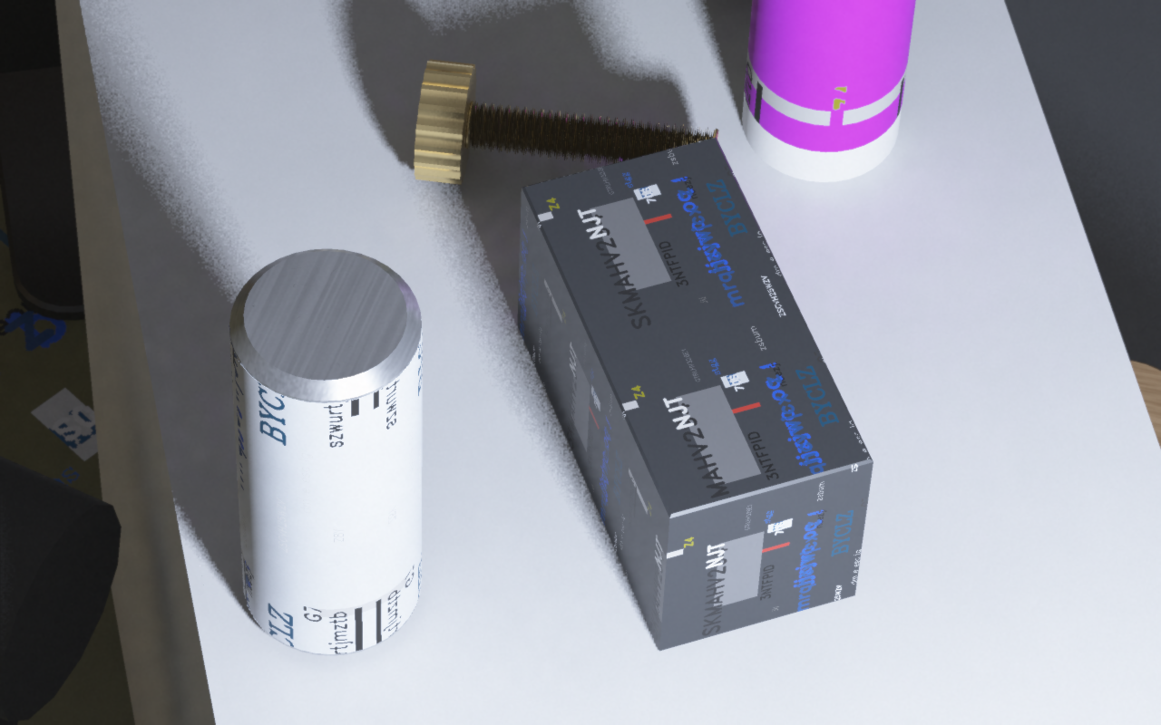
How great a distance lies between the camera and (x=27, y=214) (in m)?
2.087

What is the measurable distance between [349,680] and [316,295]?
140 millimetres

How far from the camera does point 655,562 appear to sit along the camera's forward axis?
1329 millimetres

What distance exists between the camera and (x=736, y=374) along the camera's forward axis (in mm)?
1329

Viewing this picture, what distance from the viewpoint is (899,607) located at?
136.6cm

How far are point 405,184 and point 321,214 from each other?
0.029 meters

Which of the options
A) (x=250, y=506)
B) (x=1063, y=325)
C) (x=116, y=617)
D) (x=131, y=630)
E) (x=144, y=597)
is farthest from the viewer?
(x=116, y=617)

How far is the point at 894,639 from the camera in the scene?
1359 mm

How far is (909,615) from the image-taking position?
4.477 ft

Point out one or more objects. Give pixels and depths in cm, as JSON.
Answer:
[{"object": "can", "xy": [328, 449], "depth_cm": 126.2}]

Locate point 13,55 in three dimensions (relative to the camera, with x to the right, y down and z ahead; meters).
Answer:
(-0.252, -0.137, 2.034)

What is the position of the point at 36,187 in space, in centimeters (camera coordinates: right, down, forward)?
(-24.9, -8.0, 209.7)

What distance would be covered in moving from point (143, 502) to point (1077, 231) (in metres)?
0.341

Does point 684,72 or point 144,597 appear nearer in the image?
point 684,72

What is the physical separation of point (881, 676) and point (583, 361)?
128 millimetres

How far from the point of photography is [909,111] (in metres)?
1.484

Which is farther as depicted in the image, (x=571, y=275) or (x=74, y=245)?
(x=74, y=245)

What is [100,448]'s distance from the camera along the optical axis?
73.71 inches
